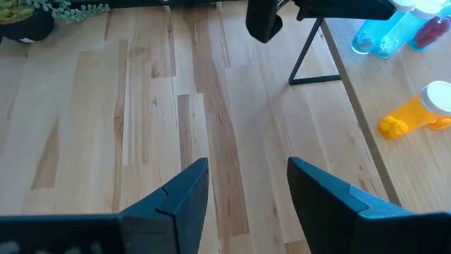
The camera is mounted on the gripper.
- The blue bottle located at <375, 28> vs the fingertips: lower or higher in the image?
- Higher
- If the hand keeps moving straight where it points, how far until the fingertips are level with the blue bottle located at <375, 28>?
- 16.2 cm
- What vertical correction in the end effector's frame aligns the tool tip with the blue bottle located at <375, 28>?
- 6.9 cm up
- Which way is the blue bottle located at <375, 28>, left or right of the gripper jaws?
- Right
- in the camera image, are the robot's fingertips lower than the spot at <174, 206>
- No
